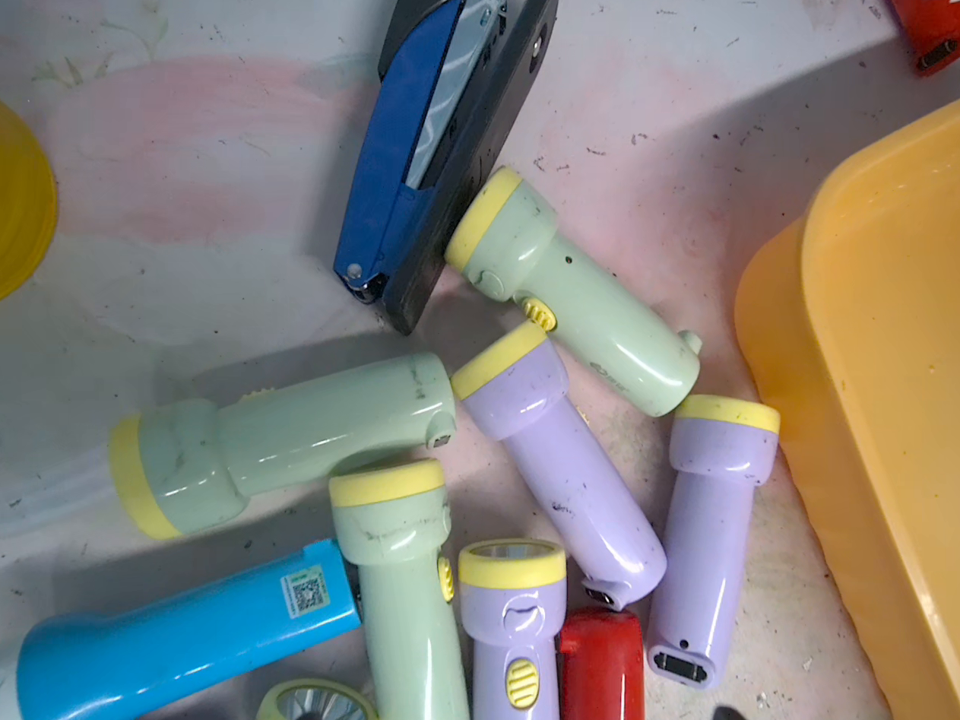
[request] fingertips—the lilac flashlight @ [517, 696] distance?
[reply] 11.6 centimeters
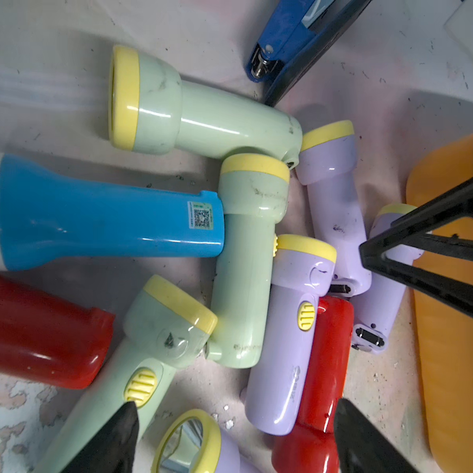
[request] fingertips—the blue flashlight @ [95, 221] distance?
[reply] 9.6 centimeters
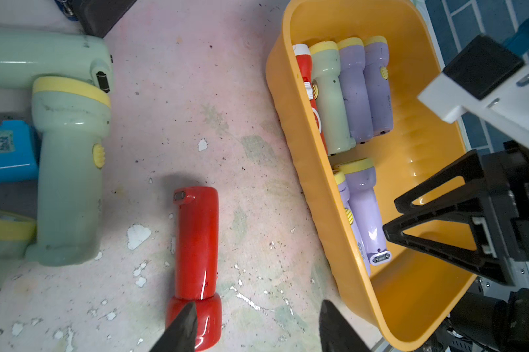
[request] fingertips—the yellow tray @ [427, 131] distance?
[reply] 36.6 centimeters
